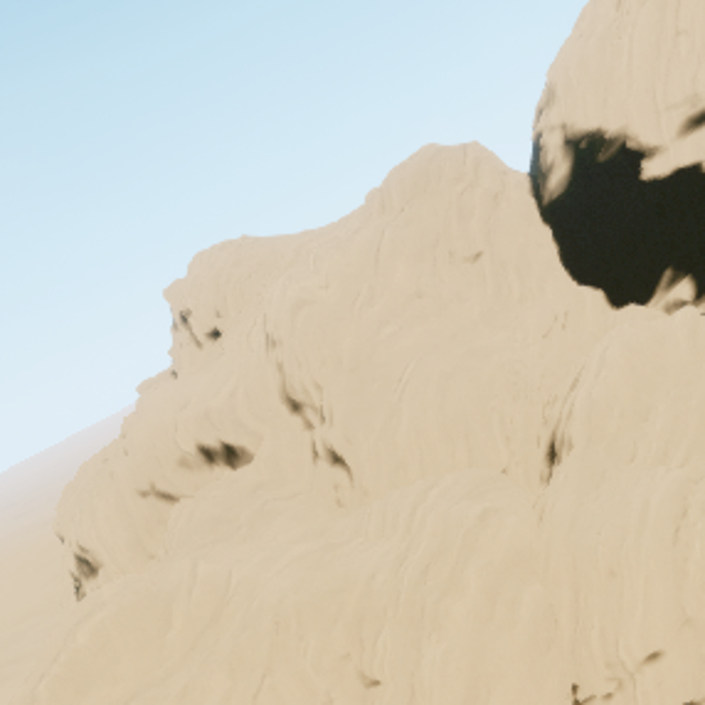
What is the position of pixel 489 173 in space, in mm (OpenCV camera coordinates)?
(9488, -11728, 55083)

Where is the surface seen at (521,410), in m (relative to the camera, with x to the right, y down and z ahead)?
(9.65, 3.29, 44.14)

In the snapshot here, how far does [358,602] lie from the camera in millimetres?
32445

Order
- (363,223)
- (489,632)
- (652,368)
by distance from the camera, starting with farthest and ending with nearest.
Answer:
(363,223) > (652,368) > (489,632)

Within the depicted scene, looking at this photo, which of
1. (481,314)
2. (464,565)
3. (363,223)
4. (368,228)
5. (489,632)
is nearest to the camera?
(489,632)

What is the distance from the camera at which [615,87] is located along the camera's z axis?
156 feet

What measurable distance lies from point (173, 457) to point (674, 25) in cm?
3839

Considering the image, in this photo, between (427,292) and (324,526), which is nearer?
(324,526)

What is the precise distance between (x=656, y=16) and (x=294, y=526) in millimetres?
35598

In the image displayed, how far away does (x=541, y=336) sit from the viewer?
48550 millimetres

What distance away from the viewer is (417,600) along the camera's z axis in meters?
31.1

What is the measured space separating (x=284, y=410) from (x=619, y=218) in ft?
78.8

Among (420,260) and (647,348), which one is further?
(420,260)

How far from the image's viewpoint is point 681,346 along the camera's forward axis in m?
40.1

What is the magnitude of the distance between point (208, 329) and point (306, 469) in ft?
59.3

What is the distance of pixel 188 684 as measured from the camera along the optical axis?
104ft

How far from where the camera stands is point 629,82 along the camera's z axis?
154 ft

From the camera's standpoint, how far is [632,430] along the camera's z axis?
121ft

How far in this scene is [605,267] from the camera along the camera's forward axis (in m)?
52.7

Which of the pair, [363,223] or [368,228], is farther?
[363,223]

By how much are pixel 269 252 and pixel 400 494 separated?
28158 mm

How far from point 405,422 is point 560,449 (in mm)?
8283

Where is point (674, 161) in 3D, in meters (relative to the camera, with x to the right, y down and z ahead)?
(18.38, -10.80, 44.86)
